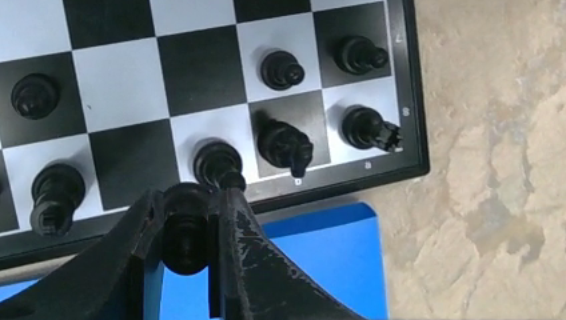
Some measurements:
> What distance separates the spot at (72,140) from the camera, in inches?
8.2
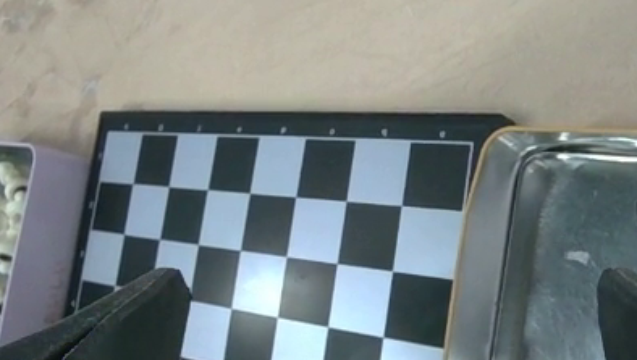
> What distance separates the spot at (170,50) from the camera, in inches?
18.7
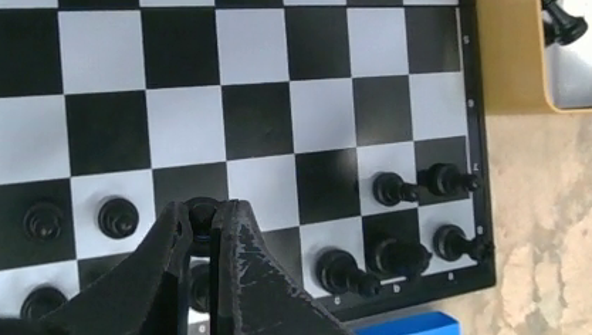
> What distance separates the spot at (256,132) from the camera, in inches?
10.2
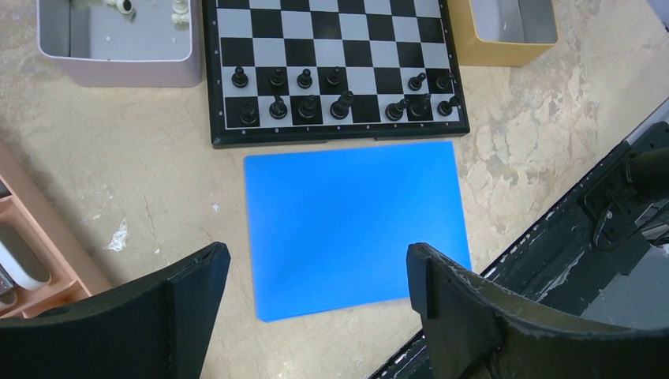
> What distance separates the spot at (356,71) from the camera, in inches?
14.3
